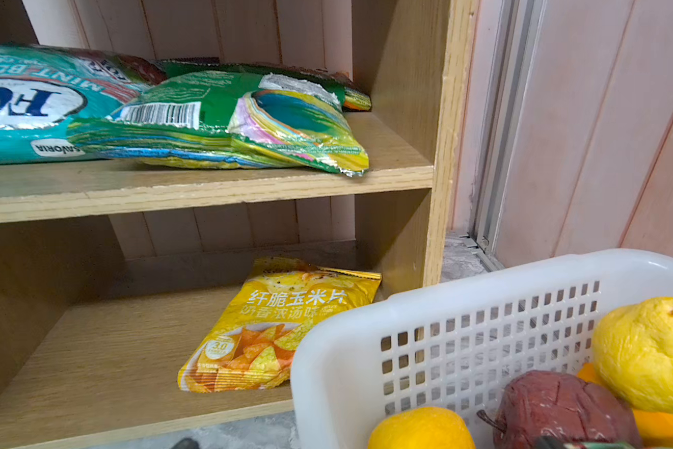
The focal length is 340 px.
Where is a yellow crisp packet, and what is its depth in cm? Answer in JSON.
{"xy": [293, 293], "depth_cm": 30.3}
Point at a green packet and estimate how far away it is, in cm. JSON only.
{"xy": [214, 119], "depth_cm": 16.3}
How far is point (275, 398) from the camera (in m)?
0.244
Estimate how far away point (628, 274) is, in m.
0.218
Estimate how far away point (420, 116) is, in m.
0.192
